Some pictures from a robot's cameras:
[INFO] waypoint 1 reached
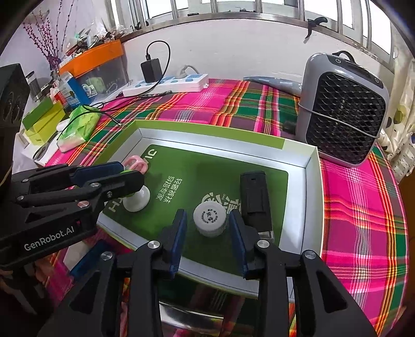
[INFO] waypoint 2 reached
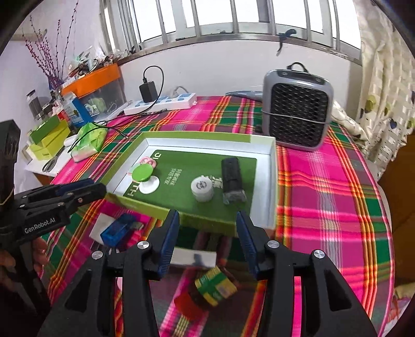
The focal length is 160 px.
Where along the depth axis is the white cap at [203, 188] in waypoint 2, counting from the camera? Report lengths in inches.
roughly 7.5 inches
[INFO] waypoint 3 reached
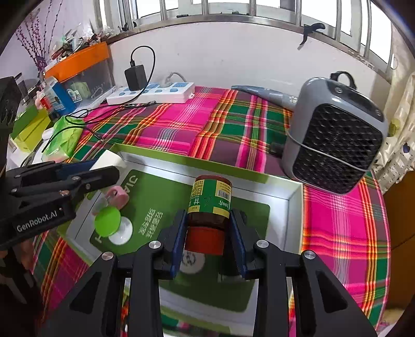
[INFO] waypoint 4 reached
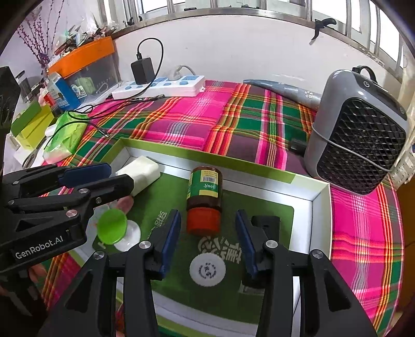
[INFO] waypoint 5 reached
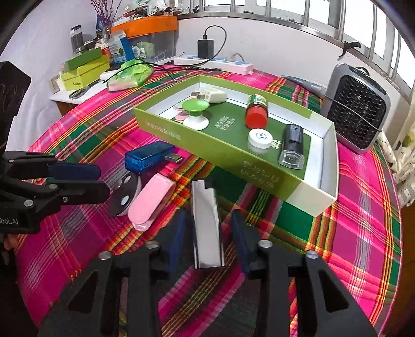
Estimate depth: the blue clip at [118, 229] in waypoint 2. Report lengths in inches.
roughly 6.1 inches
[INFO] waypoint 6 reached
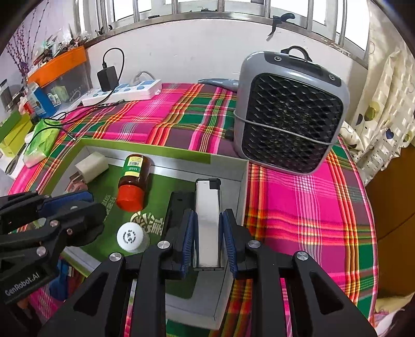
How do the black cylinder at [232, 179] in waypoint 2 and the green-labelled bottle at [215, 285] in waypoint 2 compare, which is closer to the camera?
the green-labelled bottle
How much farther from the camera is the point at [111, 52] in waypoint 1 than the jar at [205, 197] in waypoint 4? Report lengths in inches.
10.0 inches
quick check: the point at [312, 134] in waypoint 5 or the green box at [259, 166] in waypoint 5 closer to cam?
the green box at [259, 166] in waypoint 5
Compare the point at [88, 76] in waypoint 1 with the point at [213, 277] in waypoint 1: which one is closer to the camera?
the point at [213, 277] in waypoint 1
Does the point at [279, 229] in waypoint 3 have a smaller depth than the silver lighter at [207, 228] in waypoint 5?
no
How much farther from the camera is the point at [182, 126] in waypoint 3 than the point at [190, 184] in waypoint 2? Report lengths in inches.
1.7 inches
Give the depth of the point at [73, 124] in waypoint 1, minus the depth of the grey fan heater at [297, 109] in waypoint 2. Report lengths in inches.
2.2 inches
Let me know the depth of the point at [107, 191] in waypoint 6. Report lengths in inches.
roughly 6.5 inches
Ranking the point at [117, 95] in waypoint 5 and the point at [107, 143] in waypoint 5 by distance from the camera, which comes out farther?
the point at [117, 95] in waypoint 5
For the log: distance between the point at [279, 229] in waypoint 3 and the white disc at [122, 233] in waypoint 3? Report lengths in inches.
roughly 6.6 inches
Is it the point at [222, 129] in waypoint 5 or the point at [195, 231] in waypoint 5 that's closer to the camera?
the point at [195, 231] in waypoint 5
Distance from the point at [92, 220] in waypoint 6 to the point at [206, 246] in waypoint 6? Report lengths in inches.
roughly 3.5 inches
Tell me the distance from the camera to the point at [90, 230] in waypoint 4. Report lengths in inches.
roughly 5.4 inches
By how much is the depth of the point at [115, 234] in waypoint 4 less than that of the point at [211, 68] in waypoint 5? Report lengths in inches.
11.2 inches
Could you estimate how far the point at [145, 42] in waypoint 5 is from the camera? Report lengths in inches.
roughly 17.1 inches
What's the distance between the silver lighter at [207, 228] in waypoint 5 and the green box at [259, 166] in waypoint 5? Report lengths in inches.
roughly 2.5 inches
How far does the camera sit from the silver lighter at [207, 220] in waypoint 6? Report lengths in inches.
roughly 4.5 inches
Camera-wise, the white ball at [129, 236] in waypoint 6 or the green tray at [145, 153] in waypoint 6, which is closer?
the white ball
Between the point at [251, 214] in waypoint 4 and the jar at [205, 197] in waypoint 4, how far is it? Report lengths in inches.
roughly 2.0 inches
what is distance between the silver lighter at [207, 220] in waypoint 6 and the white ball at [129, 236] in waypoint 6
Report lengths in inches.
roughly 2.7 inches
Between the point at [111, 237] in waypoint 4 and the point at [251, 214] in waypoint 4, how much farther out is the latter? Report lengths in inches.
roughly 1.4 inches
